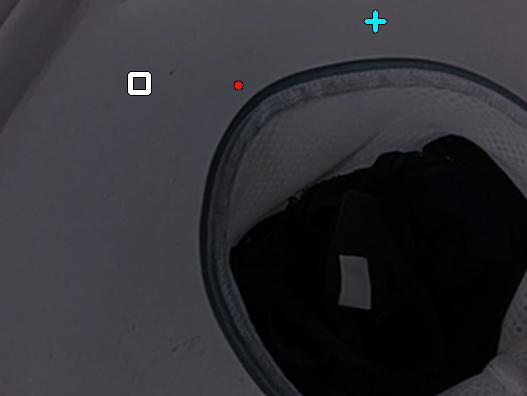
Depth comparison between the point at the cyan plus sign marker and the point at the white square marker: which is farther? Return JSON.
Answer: {"answer": "point at the white square marker"}
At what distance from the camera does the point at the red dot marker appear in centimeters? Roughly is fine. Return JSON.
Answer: {"answer_cm": 44}
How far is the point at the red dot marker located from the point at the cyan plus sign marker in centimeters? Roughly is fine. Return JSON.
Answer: {"answer_cm": 11}
